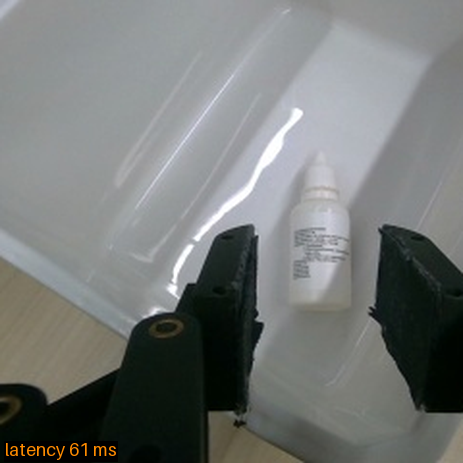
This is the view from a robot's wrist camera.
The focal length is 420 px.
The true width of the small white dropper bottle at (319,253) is 3 cm.
